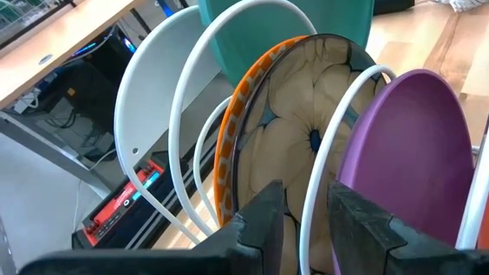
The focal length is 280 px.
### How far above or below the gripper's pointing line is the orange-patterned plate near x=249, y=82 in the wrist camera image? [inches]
up 1.2

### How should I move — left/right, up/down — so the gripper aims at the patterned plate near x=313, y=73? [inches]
right 0.6; up 1.2

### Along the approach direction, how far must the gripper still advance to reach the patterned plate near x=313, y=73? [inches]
5.1

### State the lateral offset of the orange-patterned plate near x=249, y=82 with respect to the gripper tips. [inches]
left 1.2

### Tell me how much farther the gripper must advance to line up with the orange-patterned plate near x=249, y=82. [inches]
3.3

